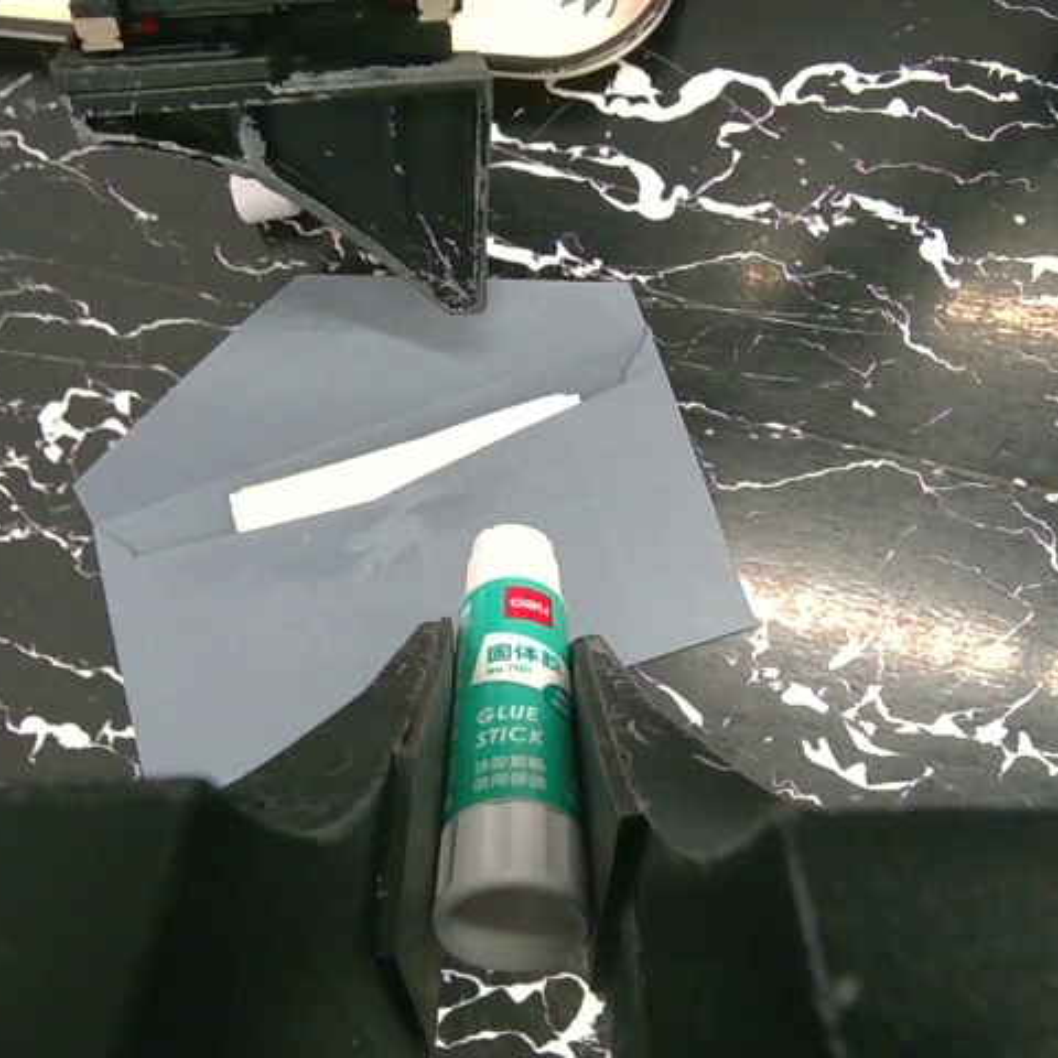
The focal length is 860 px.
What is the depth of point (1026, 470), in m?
0.280
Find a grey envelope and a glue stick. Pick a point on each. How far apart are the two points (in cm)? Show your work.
Grey envelope: at (247, 633), depth ~ 30.7 cm
Glue stick: at (512, 882), depth ~ 9.6 cm
Offset across the image ~ 10.0 cm
Depth offset = 30.7 - 9.6 = 21.1 cm
Straight-line distance = sqrt(offset across the image**2 + depth offset**2) = sqrt(10.0**2 + 21.1**2) = 23.3 cm
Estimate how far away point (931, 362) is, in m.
0.291
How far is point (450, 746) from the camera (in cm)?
11.5
